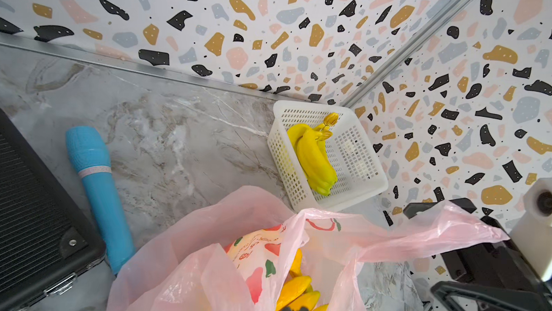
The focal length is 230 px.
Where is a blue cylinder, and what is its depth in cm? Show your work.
Position in the image: (86, 147)
Opposite edges: (78, 126), (128, 259)
Apparent size = √((128 − 78)² + (259 − 126)²) = 142 px
Real size ≈ 18.6 cm
Depth = focal length × real size / apparent size = 230 × 18.6 / 142 = 30.1 cm
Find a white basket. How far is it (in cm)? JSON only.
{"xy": [362, 182], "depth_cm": 72.8}
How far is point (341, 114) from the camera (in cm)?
71.0
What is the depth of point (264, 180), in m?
0.546
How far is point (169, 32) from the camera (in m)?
0.453
